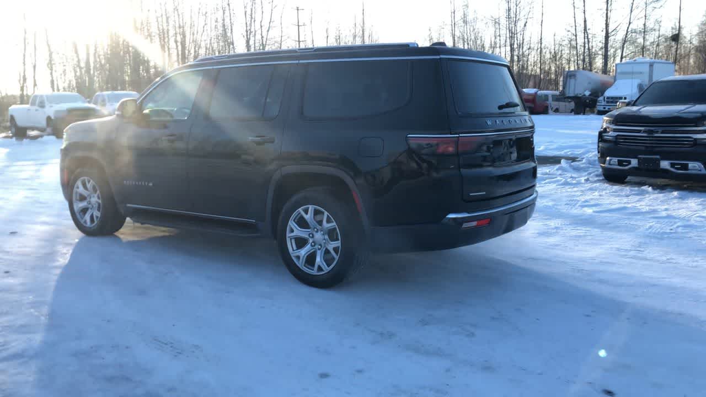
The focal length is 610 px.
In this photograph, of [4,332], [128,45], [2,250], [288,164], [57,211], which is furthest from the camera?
[128,45]

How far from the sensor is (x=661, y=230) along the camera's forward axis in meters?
6.66

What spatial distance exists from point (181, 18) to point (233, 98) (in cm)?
4976

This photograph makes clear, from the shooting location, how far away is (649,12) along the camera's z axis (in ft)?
194

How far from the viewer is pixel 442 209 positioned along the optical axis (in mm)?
4422

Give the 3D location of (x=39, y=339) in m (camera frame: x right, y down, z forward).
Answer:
(-2.04, 0.92, 3.96)

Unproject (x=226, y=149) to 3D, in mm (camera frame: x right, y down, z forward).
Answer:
(-1120, -432, 5379)

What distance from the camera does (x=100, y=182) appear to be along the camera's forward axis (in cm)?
657

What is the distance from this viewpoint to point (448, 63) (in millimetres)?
4547

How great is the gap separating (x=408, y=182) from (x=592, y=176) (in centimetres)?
726

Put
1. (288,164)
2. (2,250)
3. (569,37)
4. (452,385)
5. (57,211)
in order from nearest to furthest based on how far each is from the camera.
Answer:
(452,385) < (288,164) < (2,250) < (57,211) < (569,37)

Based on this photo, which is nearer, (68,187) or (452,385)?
(452,385)

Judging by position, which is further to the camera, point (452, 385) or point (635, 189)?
point (635, 189)

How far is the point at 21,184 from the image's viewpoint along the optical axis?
11164mm

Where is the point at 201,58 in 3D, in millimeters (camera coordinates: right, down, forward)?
(-1486, -1372, 5941)

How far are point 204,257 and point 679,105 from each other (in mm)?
7903

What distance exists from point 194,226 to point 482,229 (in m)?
2.70

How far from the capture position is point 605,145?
388 inches

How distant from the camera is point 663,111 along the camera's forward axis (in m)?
9.41

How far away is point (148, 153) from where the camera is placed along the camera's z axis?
6020 mm

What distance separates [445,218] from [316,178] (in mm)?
1160

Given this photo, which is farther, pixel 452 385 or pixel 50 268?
pixel 50 268

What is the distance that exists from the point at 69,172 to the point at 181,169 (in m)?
2.00
